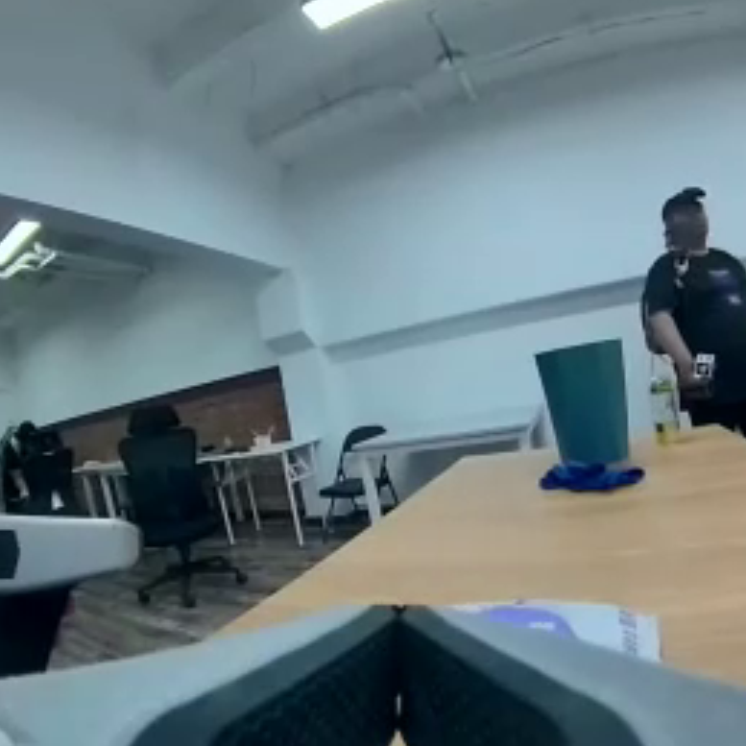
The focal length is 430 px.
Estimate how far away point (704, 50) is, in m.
2.206
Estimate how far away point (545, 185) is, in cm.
272.0
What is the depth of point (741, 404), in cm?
157.6
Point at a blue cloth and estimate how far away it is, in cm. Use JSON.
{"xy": [574, 476], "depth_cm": 80.0}
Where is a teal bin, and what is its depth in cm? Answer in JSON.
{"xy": [586, 384], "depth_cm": 91.9}
